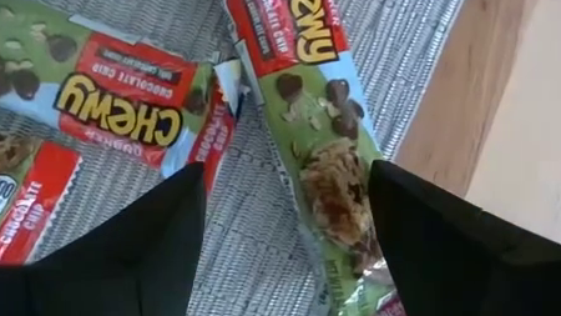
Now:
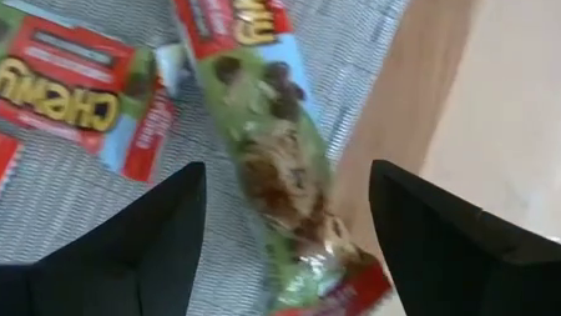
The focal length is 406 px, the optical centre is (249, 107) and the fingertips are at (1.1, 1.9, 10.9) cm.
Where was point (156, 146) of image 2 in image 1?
[212, 160]
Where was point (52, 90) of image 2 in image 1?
[118, 106]
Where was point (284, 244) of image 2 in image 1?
[346, 259]
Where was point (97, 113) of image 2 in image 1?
[160, 128]
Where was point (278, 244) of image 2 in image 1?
[340, 259]
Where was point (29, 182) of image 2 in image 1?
[87, 195]
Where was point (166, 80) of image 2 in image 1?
[226, 96]
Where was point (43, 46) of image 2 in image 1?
[107, 63]
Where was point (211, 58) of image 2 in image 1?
[273, 75]
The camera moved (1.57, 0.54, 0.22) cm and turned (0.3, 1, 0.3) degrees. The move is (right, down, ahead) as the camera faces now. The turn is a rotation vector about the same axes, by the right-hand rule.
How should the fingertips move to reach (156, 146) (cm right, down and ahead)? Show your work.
Match in image 1: (212, 160)
Lens distortion: small
With the camera's turn undone = (212, 160) rotated by (-0.3, -1, -0.3) degrees = (205, 162)
Parallax in x = 205 - 156 = 49 px
Pixels from centre = 205 - 249 = -44 px
Depth = (focal length * move right - pixels from centre * move ahead) / parallax = (406 * 1.57 - (-44) * 0.22) / 49 = (637.42 - (-9.68)) / 49 = 647.1 / 49 = 13.2 cm
Right of the camera = (x - centre x) * depth / focal length = (156 - 249) * 13.2 / 406 = -3.0 cm
Down from the camera = (y - centre y) * depth / focal length = (146 - 107) * 13.2 / 406 = 1.3 cm
From the fingertips = (right, down, depth) - fingertips = (-3.0, 1.3, 13.2) - (1.1, 1.9, 10.9) = (-4.1, -0.6, 2.3) cm
Between the fingers? no
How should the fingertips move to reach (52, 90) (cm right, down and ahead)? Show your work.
Match in image 1: (118, 106)
Lens distortion: small
With the camera's turn undone = (118, 106) rotated by (-0.3, -1, -0.3) degrees = (110, 109)
Parallax in x = 110 - 52 = 58 px
Pixels from centre = 110 - 249 = -139 px
Depth = (focal length * move right - pixels from centre * move ahead) / parallax = (406 * 1.57 - (-139) * 0.22) / 58 = (637.42 - (-30.58)) / 58 = 668 / 58 = 11.5 cm
Right of the camera = (x - centre x) * depth / focal length = (52 - 249) * 11.5 / 406 = -5.6 cm
Down from the camera = (y - centre y) * depth / focal length = (90 - 107) * 11.5 / 406 = -0.5 cm
From the fingertips = (right, down, depth) - fingertips = (-5.6, -0.5, 11.5) - (1.1, 1.9, 10.9) = (-6.7, -2.4, 0.6) cm
Between the fingers? no
